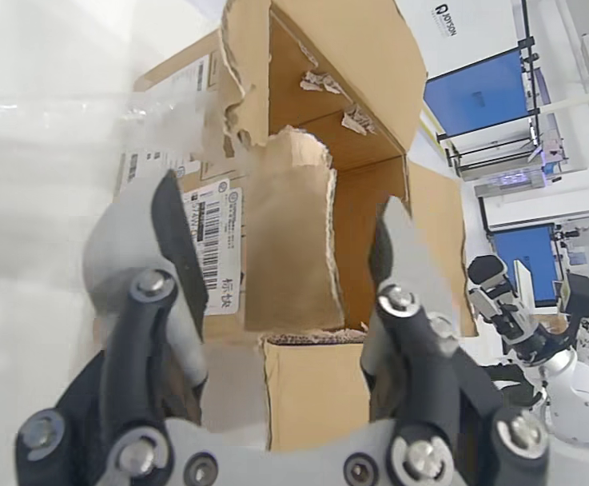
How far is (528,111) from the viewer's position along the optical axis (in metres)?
3.903

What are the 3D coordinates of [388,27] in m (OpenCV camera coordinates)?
(0.101, -0.231, 0.390)

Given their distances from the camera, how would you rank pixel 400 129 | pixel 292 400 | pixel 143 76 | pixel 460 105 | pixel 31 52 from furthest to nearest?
pixel 460 105 > pixel 400 129 > pixel 143 76 > pixel 31 52 > pixel 292 400

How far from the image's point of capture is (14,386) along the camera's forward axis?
0.805 feet

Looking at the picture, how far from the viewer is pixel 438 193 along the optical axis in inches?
20.96

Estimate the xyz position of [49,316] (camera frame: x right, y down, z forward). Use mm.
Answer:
(-175, 53, 269)

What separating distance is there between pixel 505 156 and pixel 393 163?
17.612 feet

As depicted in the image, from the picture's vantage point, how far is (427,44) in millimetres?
2906

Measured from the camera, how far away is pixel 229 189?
232 mm

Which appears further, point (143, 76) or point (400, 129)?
point (400, 129)

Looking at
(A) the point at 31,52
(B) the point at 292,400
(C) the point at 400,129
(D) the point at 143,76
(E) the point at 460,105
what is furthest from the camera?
(E) the point at 460,105

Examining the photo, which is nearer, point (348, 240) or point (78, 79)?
point (78, 79)

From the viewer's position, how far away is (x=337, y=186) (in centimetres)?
54.4

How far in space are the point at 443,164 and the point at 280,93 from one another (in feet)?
15.648

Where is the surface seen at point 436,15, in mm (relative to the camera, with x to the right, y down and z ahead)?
(1033, -1642, 2610)

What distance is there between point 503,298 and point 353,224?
0.253m

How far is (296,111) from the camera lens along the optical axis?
0.390m

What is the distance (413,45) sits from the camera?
17.67 inches

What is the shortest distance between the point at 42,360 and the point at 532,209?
6901 millimetres

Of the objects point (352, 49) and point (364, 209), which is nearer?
point (352, 49)

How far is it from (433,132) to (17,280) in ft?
15.192

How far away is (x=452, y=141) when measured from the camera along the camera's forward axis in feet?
15.304

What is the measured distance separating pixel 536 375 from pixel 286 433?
0.517 metres
